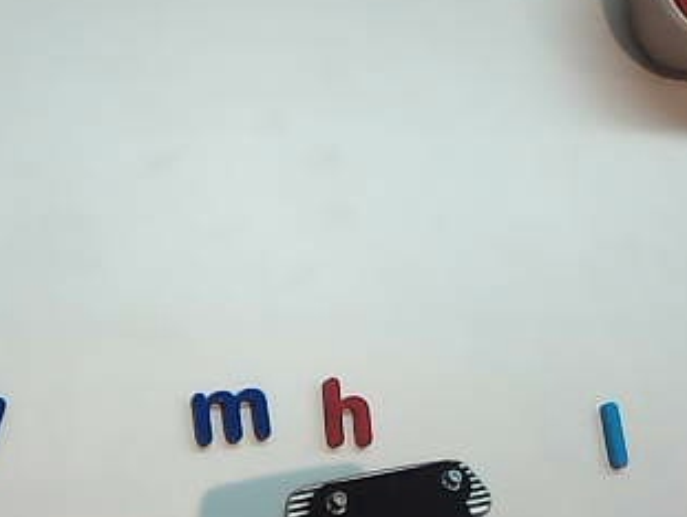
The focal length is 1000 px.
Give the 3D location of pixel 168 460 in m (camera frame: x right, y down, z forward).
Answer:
(-0.075, 0.087, 0.426)

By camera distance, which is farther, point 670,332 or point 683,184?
point 683,184

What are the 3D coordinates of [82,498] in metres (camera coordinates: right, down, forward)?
(-0.108, 0.100, 0.409)

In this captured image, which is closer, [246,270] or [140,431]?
[140,431]

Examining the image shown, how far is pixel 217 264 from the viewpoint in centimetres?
46.6

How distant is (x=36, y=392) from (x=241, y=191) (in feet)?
0.451

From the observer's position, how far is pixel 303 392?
1.499ft

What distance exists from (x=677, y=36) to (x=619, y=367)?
0.607 ft

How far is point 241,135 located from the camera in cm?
49.5

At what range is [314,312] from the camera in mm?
473

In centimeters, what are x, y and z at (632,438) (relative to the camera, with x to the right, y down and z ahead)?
(14.2, 8.9, 50.3)

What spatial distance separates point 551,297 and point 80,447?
0.247 m

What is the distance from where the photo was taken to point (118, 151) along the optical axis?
0.471m

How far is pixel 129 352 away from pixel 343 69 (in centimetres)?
19.2

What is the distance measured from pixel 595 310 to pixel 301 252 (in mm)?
157

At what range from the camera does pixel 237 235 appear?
0.475 metres

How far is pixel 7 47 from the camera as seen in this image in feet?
1.548

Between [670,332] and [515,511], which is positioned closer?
[515,511]

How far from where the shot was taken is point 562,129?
0.559 meters

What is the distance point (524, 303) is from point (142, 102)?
214 mm

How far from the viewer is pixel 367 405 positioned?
1.521 ft

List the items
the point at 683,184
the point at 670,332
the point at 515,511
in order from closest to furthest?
the point at 515,511 → the point at 670,332 → the point at 683,184

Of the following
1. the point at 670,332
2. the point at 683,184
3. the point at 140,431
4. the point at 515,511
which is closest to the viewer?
the point at 140,431
